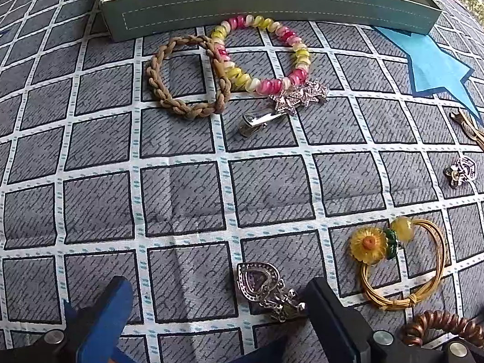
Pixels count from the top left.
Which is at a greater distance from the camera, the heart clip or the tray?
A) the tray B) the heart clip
A) the tray
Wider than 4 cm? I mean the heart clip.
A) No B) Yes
A) No
